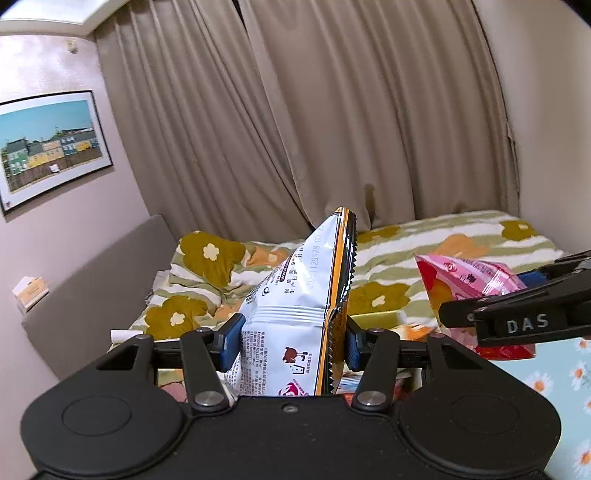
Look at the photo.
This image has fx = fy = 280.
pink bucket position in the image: not found
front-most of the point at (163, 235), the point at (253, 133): the point at (253, 133)
